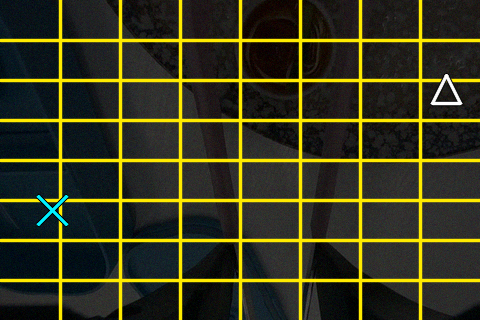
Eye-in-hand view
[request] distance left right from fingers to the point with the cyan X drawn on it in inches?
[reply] left: 6.1
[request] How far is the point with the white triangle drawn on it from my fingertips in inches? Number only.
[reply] 4.5
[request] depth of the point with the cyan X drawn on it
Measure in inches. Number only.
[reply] 9.1
